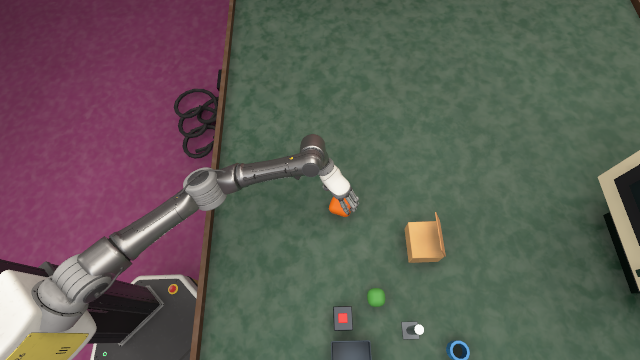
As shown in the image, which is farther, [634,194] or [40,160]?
[40,160]

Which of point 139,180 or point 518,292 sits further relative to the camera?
point 139,180

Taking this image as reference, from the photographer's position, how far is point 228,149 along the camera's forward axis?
1.433m

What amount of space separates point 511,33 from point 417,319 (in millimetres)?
1294

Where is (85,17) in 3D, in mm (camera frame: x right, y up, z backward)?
(-1897, 1314, -2887)

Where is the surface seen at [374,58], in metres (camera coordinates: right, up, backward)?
(0.240, 0.535, -1.572)

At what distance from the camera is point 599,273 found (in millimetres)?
1156

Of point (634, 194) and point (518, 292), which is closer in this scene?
point (634, 194)

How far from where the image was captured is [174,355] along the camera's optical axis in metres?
1.596

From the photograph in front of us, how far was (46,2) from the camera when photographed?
117.76 inches

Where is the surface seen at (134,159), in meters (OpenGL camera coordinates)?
(-1.205, 0.133, -2.319)

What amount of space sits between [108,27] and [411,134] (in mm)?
2683

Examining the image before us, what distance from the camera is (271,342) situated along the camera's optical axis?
1137 mm

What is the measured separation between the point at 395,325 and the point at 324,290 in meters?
0.250

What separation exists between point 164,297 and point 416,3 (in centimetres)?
183.8

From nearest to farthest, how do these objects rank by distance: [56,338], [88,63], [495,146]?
[56,338], [495,146], [88,63]

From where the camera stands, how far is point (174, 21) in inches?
110.34

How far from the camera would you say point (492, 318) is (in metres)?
1.123

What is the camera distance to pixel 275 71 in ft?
5.178

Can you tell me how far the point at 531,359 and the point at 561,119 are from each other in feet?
2.925

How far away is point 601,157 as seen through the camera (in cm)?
131.6

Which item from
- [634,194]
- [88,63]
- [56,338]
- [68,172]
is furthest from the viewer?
[88,63]

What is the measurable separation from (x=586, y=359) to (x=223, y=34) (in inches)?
109.55
